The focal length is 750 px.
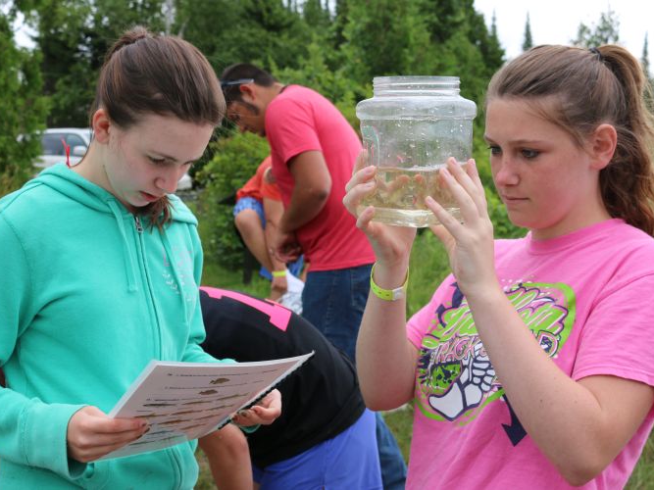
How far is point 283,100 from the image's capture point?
421 cm

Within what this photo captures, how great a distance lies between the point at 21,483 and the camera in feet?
5.96

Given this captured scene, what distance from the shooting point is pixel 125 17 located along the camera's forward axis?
115 feet

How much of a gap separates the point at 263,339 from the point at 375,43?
11.2 m

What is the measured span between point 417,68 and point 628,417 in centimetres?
1257

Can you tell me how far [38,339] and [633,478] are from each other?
3.15m

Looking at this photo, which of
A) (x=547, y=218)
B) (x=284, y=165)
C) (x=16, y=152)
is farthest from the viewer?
(x=16, y=152)

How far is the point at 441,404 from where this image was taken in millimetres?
1908

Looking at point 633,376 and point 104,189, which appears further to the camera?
point 104,189

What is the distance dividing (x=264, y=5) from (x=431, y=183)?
32.5 meters

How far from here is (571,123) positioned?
5.76 feet

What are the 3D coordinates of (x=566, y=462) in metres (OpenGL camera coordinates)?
(0.49, -0.45, -1.55)

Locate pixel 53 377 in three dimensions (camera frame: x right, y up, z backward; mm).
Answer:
(-660, -321, -1830)

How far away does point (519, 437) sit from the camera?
5.67 ft

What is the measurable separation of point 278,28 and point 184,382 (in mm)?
33510

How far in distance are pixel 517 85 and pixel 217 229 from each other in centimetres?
881

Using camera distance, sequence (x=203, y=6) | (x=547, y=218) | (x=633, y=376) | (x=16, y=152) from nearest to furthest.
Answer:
(x=633, y=376), (x=547, y=218), (x=16, y=152), (x=203, y=6)

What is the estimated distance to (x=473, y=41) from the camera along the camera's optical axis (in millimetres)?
26999

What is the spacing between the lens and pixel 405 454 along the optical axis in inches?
172

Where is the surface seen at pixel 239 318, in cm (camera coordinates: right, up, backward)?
(-31, -27, -272)

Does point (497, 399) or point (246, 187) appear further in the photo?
point (246, 187)

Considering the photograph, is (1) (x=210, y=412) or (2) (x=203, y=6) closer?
(1) (x=210, y=412)

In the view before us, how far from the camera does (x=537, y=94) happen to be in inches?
69.9
